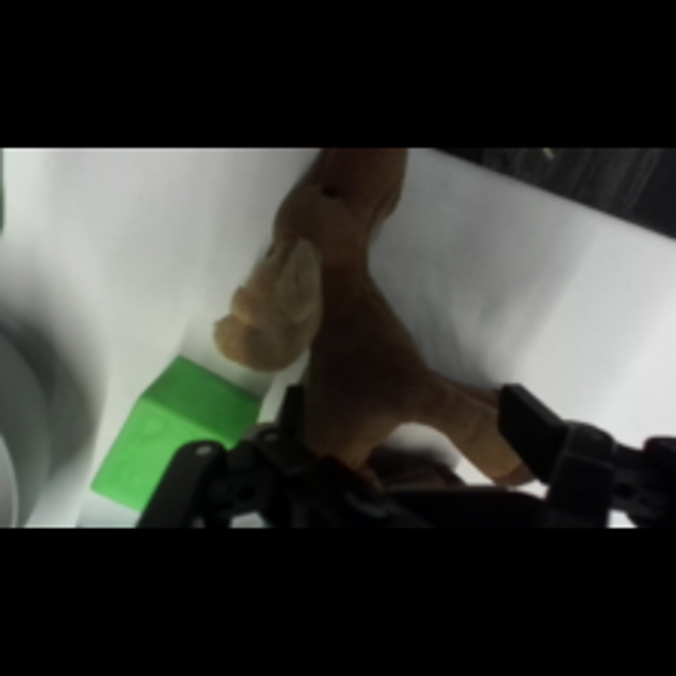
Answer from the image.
What's the distance from my viewpoint to the spot at pixel column 131, row 511, in cm? Round it.
22 centimeters
Give the 3D distance separating the spot at pixel column 529, row 372 and the spot at pixel column 131, row 511. Answer in cm. Round it.
26 centimeters
Which has the larger depth value, the spot at pixel column 351, row 430 or the spot at pixel column 559, row 312?
The spot at pixel column 559, row 312
What is the depth value of the spot at pixel column 396, row 239, in cm? Round it.
19 centimeters
Between the spot at pixel column 396, row 239 and the spot at pixel column 405, row 185, how far is it, in cm? Round it.
3 centimeters
I'd like to know how much farther the spot at pixel column 529, row 372 is than the spot at pixel column 405, row 185 from where the camera is. Answer in cm. Round it.
3 centimeters
